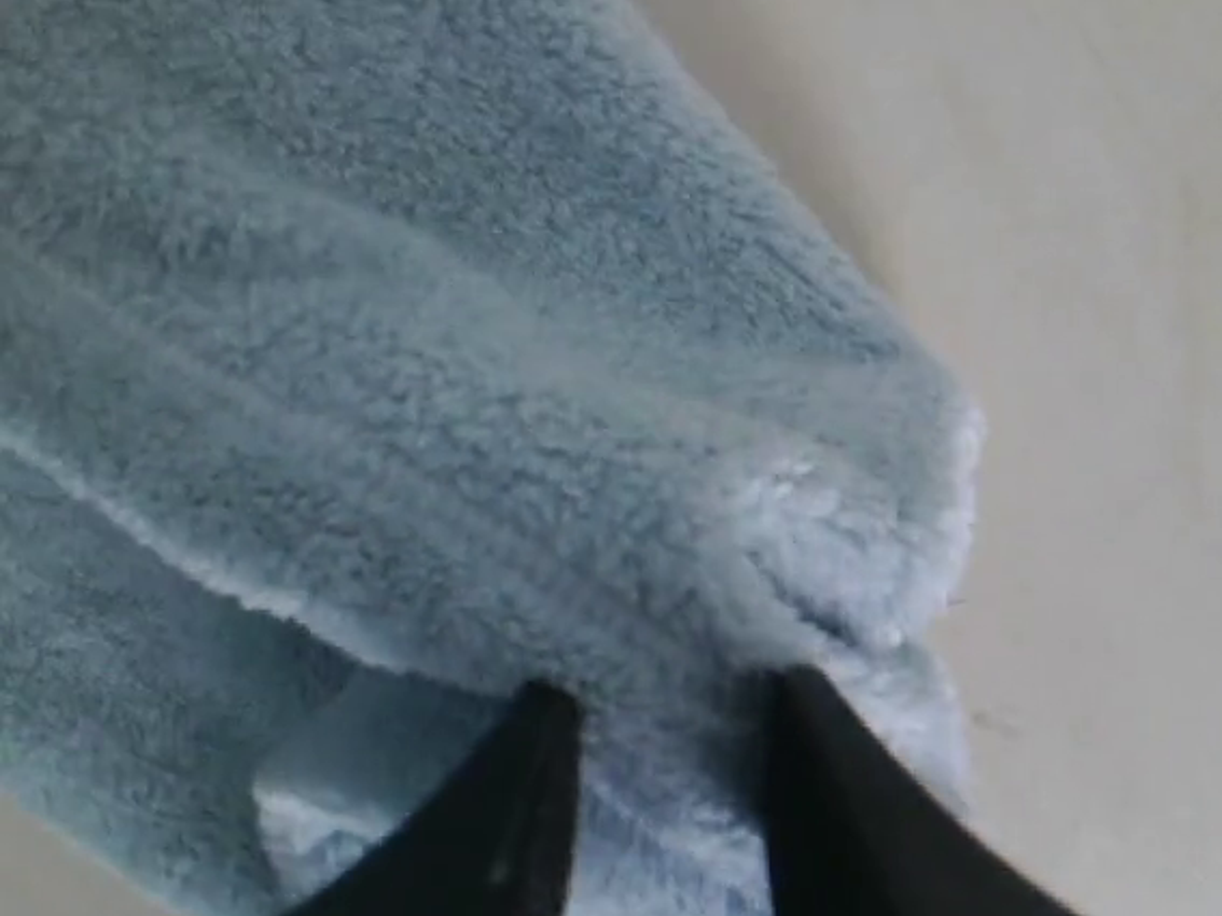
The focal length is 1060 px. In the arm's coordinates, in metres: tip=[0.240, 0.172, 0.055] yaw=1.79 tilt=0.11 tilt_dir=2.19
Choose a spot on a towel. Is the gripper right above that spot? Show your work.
Towel: at (429, 361)
Where the gripper would land: (680, 739)
Gap right in the picture ≈ -0.028 m
Gap up in the picture ≈ 0.039 m
Picture right, in the arm's axes = (cos(yaw), sin(yaw)) = (cos(1.79), sin(1.79)) = (-0.217, 0.976)
Picture up, in the arm's axes = (-sin(yaw), cos(yaw)) = (-0.976, -0.217)
Move = gap right × picture right + gap up × picture up = -0.028 × (-0.217, 0.976) + 0.039 × (-0.976, -0.217) = (-0.032, -0.036) m
Goal = tip + move = (0.240, 0.172) + (-0.032, -0.036) = (0.208, 0.136) m
Length of the move = √((-0.032)² + (-0.036)²) = 0.048 m
Lined up (within 0.02 m)? 0.048 ≥ 0.02, so no
